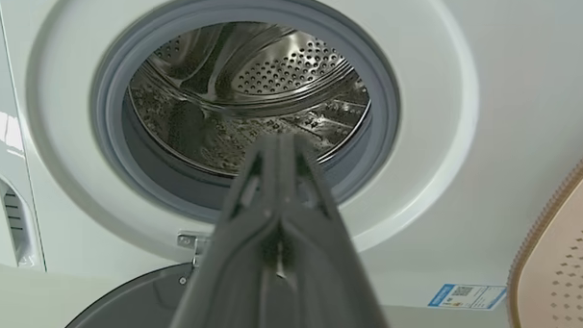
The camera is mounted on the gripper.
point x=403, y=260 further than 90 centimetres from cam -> no
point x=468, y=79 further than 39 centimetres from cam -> yes
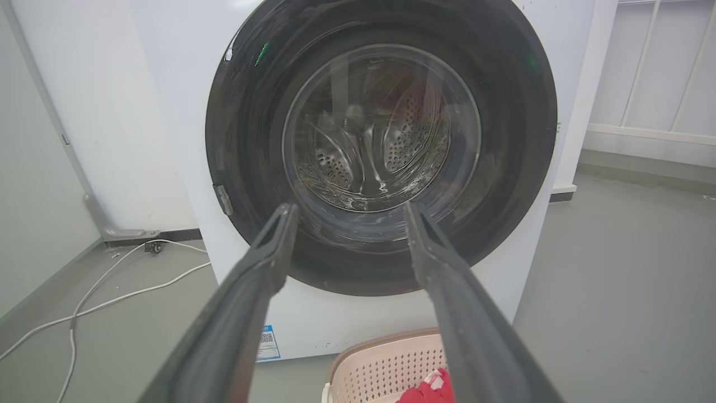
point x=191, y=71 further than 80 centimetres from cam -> no
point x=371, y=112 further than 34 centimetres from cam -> yes
